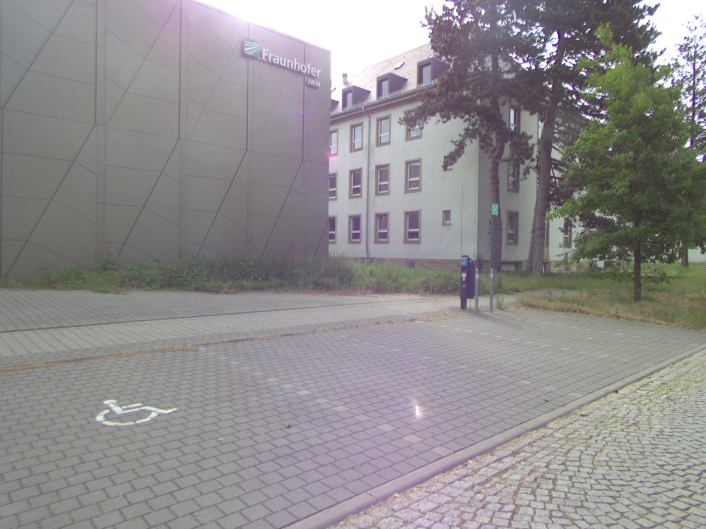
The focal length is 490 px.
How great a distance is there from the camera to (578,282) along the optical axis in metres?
20.6

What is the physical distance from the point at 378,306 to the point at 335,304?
1115mm

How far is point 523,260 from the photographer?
3397 cm

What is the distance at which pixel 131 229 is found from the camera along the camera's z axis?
54.0 ft

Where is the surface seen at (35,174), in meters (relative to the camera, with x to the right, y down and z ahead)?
(-9.44, -2.59, 14.59)

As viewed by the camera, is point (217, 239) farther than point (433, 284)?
Yes

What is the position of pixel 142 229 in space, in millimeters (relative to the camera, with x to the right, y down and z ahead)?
(-7153, -1123, 16691)

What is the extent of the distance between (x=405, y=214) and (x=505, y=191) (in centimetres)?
682

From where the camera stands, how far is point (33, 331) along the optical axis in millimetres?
7822

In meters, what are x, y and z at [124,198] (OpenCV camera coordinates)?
(-7.59, -2.11, 16.32)

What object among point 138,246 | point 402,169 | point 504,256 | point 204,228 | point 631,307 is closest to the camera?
point 631,307

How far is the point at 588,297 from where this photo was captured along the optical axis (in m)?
15.7

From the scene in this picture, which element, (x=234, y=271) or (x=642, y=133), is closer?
(x=642, y=133)

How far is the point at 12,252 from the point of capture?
563 inches

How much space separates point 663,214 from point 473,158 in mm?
17631

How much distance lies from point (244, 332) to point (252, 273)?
7863mm

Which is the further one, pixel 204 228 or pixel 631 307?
pixel 204 228

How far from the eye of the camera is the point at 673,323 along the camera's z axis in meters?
11.5

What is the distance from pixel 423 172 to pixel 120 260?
21.9m

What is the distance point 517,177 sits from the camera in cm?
3338

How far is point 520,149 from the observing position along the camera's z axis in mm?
20914

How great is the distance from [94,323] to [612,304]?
40.9 ft

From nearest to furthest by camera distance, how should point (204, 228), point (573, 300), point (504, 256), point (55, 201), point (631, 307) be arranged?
point (631, 307) < point (573, 300) < point (55, 201) < point (204, 228) < point (504, 256)
